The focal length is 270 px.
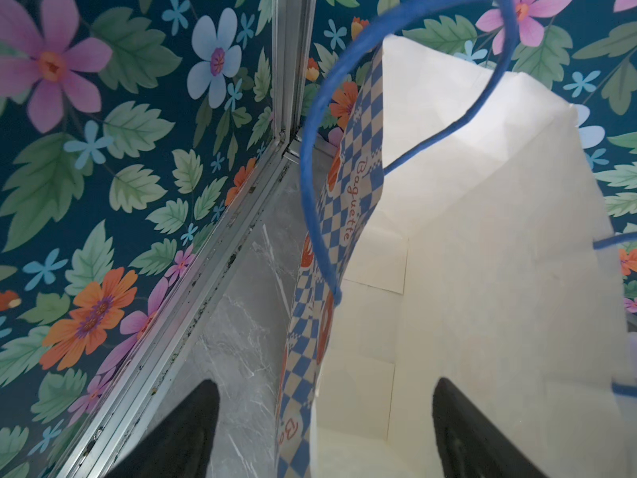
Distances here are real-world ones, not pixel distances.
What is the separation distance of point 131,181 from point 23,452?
0.279 meters

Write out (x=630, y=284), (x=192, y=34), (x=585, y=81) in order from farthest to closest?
(x=630, y=284)
(x=585, y=81)
(x=192, y=34)

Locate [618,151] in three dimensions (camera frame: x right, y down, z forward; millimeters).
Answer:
(349, -95, 296)

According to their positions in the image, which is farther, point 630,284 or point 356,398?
point 630,284

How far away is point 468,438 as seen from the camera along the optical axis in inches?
2.68

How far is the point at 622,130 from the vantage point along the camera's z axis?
28.0cm

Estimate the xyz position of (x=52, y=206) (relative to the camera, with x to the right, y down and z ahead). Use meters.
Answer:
(-0.187, -0.021, 0.196)

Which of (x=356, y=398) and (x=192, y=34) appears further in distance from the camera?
(x=356, y=398)

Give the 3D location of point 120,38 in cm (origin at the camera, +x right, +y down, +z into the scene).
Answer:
(-13.3, -12.6, 18.7)

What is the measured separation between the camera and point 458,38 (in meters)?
0.282

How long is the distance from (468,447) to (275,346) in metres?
0.323

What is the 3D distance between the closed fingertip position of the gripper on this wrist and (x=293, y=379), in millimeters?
88

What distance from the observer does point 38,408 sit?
26.9 cm

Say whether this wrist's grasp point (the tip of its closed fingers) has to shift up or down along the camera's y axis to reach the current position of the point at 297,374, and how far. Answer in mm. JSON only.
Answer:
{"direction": "down", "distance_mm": 29}

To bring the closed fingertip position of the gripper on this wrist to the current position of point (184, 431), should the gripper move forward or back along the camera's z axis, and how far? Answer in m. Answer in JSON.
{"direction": "back", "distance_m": 0.021}

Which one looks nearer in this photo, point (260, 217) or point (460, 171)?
point (460, 171)

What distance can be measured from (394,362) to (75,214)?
0.388 metres

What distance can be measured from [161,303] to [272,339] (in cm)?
17.4

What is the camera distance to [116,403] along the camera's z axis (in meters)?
0.341

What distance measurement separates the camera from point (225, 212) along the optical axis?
1.478 feet

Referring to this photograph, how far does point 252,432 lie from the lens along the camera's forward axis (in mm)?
330

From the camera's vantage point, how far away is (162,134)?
261 millimetres

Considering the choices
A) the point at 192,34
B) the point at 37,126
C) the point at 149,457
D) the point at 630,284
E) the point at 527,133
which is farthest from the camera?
the point at 630,284

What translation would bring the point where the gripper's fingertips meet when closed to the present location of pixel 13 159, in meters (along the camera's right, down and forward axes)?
(-0.181, -0.095, 0.070)

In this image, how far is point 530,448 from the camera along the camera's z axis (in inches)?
6.80

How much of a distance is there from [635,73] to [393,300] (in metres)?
0.343

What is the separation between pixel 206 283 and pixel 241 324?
78 millimetres
